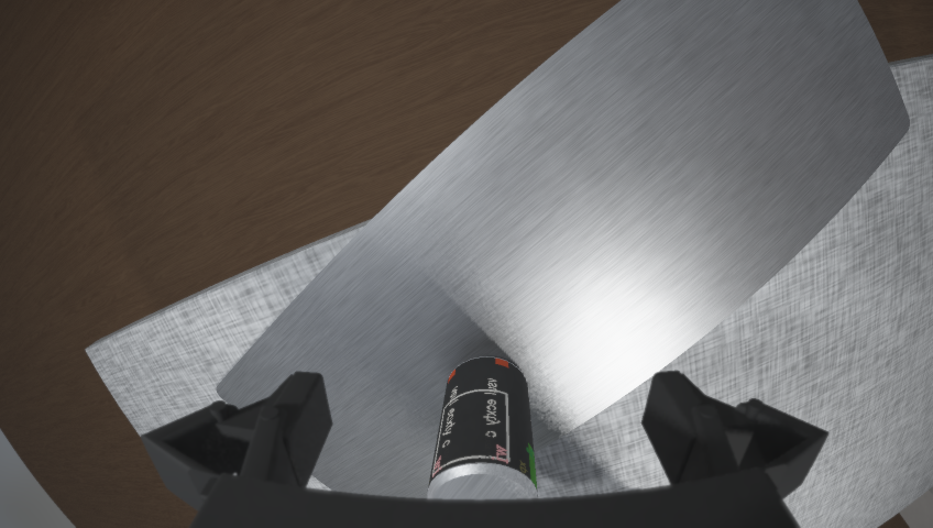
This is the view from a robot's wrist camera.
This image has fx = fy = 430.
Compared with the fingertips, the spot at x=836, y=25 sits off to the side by twenty-nine centimetres to the right.
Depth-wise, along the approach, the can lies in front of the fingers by ten centimetres.
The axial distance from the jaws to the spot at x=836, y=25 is eighteen centimetres.
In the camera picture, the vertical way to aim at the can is down.
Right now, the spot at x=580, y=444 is twenty-nine centimetres from the gripper tips.
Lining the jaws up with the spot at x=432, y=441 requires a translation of four centimetres to the left and twenty centimetres down.
